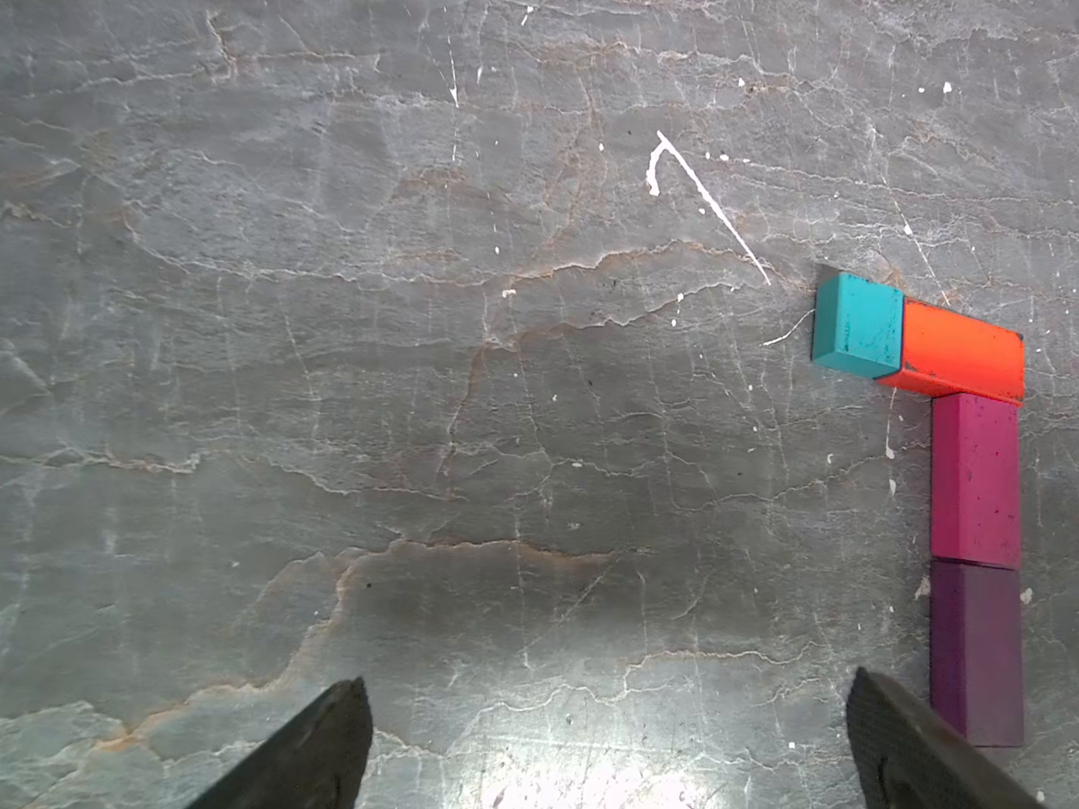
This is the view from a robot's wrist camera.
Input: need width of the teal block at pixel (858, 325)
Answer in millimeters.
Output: Approximately 34 mm.
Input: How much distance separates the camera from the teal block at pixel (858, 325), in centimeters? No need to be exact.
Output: 19 cm from the camera.
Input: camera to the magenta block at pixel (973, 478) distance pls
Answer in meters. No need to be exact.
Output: Maybe 0.19 m.
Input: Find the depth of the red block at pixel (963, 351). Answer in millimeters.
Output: Somewhere near 199 mm.
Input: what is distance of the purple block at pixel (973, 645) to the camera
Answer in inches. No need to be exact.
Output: 7 in from the camera.
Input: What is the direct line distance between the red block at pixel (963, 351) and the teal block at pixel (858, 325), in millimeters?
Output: Estimated: 48 mm.
